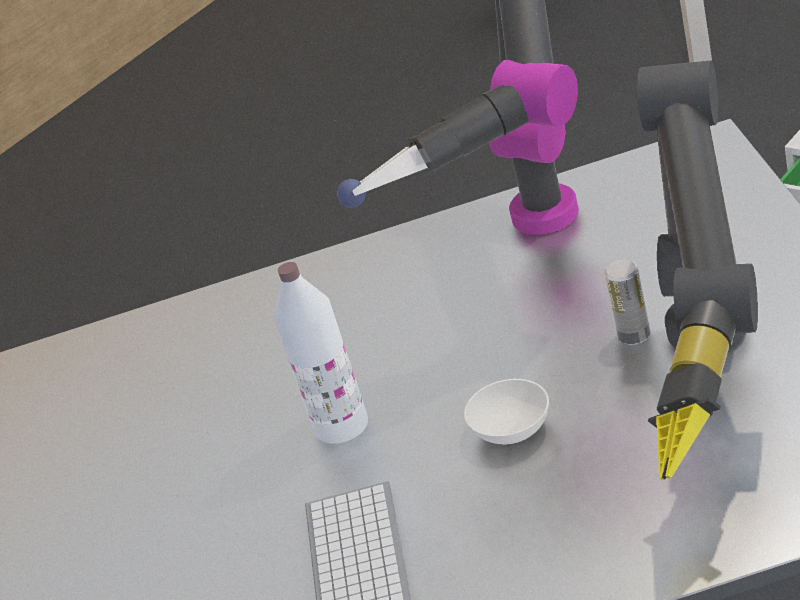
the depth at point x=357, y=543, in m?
Roughly 2.34 m.
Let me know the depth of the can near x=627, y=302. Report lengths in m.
I'd say 2.52 m.
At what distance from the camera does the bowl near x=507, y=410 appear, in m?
I'd estimate 2.51 m.
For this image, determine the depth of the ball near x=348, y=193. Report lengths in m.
It's 2.42 m away.
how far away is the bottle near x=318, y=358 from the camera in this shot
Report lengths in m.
Estimated at 2.46 m.
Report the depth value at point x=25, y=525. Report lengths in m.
It's about 2.58 m away.
